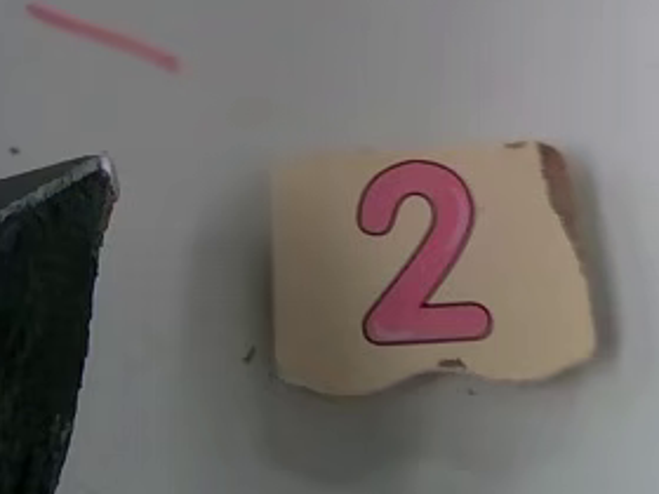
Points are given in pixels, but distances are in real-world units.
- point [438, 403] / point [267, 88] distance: 4.4 centimetres
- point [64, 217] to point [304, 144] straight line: 3.6 centimetres
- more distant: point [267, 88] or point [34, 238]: point [267, 88]
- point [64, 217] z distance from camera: 8.9 centimetres
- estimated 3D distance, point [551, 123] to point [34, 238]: 6.6 centimetres
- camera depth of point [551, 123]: 11.6 centimetres
